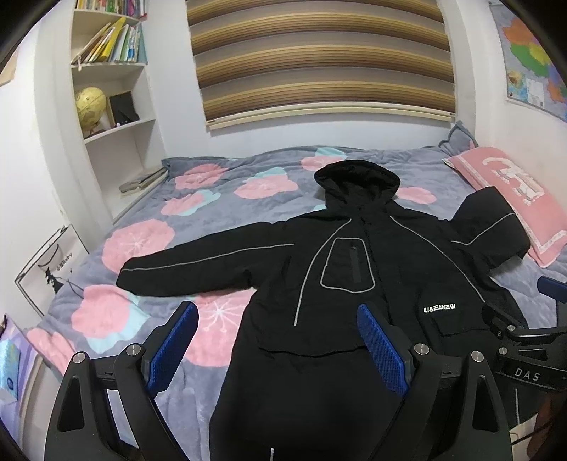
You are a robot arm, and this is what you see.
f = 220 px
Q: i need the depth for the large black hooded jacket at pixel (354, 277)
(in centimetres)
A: 39.3 cm
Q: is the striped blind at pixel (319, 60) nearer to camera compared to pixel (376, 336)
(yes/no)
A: no
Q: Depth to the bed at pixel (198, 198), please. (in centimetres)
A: 83.6 cm
